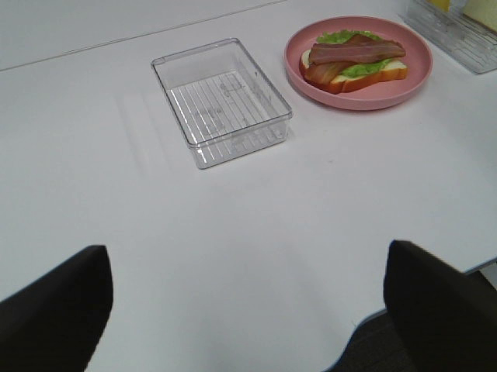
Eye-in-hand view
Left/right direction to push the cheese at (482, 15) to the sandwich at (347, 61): left.
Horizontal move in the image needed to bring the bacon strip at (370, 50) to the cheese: right.
